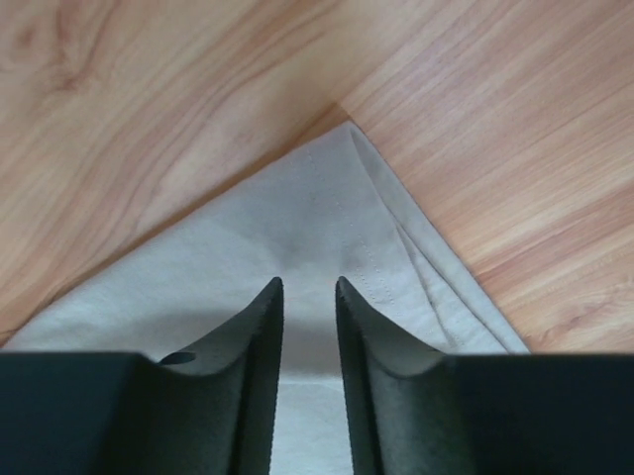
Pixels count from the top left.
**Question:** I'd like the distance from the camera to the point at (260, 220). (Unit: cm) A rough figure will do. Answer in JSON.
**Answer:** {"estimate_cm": 14}

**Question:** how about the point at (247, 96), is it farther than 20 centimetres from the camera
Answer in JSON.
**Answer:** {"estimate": false}

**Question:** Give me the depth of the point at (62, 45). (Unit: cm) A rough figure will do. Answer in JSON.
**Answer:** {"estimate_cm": 11}

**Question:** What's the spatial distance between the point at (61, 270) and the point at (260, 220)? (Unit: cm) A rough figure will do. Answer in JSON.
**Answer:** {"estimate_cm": 9}

